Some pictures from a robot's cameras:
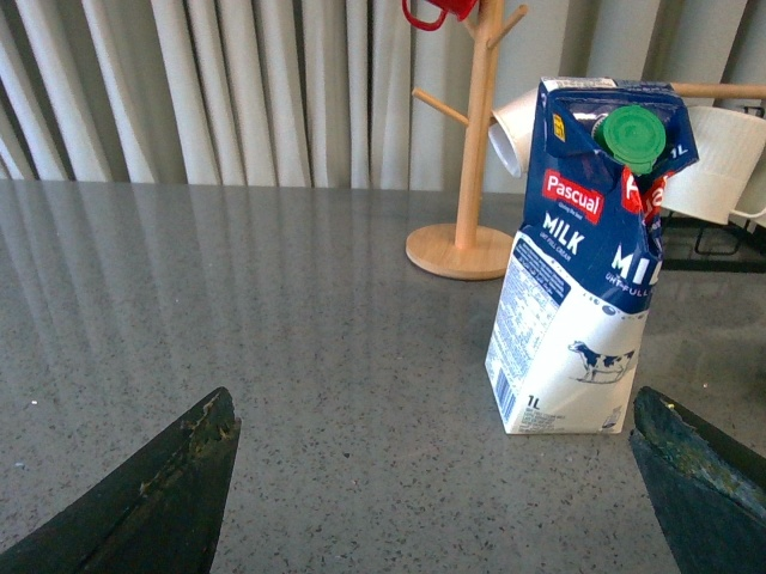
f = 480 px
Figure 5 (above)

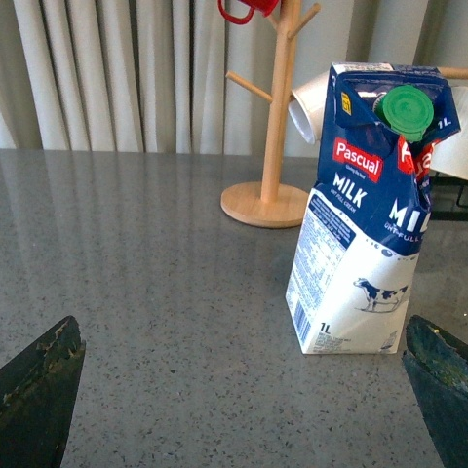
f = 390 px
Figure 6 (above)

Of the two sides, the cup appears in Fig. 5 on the right.
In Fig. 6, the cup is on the right.
